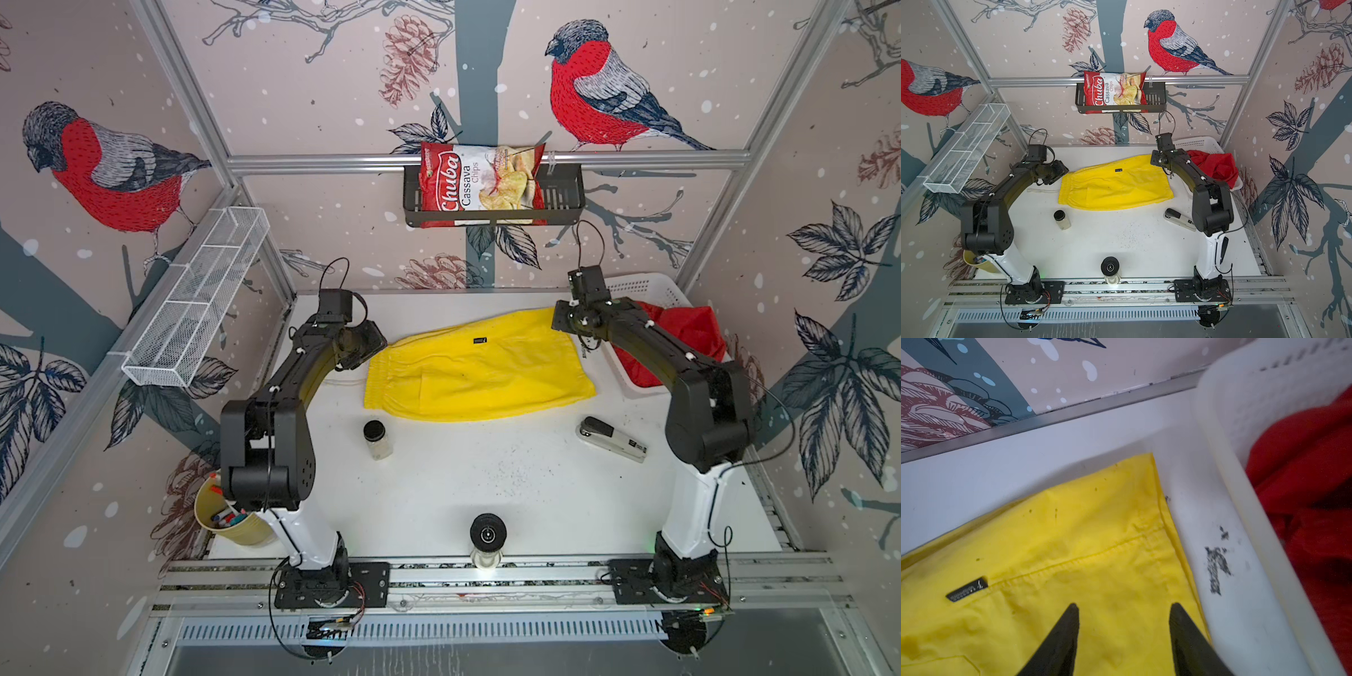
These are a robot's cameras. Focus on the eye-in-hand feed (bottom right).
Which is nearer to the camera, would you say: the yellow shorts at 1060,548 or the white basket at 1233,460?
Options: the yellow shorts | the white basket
the white basket

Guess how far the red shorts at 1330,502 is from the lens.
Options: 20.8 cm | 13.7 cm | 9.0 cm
13.7 cm

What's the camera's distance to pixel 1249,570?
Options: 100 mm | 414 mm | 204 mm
204 mm

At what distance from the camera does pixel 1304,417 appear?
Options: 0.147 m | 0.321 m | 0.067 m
0.147 m

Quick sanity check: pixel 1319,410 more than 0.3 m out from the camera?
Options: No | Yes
No

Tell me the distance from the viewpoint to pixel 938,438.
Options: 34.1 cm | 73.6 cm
34.1 cm

